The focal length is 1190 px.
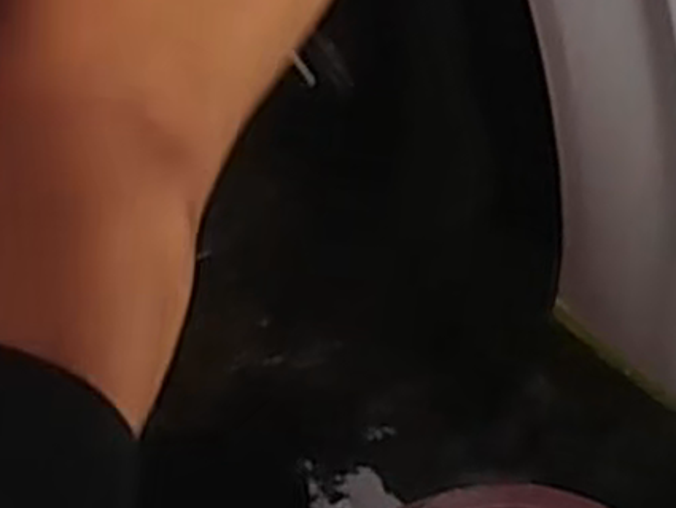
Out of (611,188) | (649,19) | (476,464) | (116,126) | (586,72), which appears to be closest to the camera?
(116,126)

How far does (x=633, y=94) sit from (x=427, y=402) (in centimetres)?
53.4

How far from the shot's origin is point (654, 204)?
557 millimetres

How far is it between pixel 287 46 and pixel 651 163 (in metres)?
0.278

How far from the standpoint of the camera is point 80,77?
0.847ft

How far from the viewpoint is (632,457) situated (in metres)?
0.946

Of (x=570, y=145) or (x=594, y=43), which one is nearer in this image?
(x=594, y=43)

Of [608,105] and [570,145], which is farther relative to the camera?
[570,145]

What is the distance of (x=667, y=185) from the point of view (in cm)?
53.2

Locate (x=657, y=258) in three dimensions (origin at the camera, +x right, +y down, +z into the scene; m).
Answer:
(0.163, 0.002, 0.591)

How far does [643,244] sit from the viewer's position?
594 mm

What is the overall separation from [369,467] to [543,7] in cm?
55.2

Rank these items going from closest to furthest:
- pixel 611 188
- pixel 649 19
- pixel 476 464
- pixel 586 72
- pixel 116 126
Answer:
pixel 116 126, pixel 649 19, pixel 586 72, pixel 611 188, pixel 476 464

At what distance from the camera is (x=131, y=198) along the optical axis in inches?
10.31

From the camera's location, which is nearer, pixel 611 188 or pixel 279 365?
pixel 611 188

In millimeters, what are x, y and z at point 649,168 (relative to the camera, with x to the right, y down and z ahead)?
(144, -40, 538)

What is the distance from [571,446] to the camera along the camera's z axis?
3.148 feet

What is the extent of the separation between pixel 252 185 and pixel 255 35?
0.701 metres

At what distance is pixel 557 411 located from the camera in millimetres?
967

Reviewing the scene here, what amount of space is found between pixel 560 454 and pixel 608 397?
61 mm

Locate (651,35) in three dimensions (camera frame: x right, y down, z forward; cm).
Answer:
(12.6, -8.8, 46.9)

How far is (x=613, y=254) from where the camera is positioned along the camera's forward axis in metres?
0.631

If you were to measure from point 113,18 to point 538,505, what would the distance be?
0.553m
